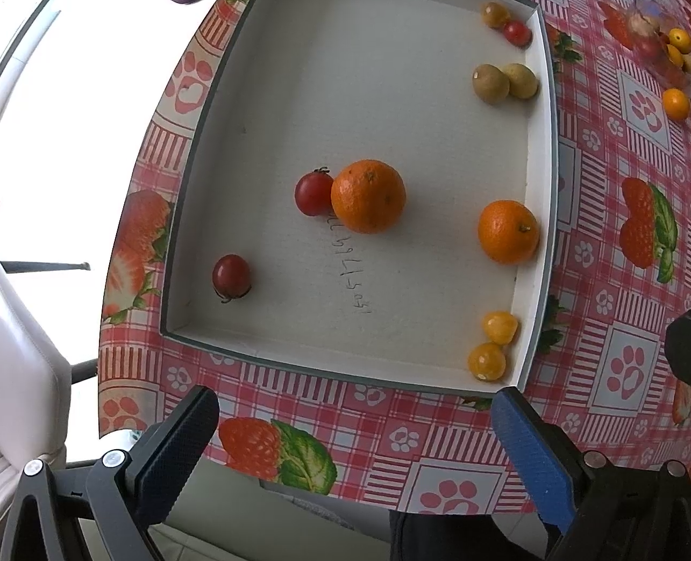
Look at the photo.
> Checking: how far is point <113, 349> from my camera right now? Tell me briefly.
184mm or so.
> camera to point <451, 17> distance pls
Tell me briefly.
Looks like 195mm.
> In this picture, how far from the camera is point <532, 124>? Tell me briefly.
Point <532, 124> sits about 189mm away.
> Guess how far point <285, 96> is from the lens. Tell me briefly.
Depth: 199mm.
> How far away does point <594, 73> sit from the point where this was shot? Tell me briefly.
Maybe 192mm.
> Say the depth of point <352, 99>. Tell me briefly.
The depth is 198mm.
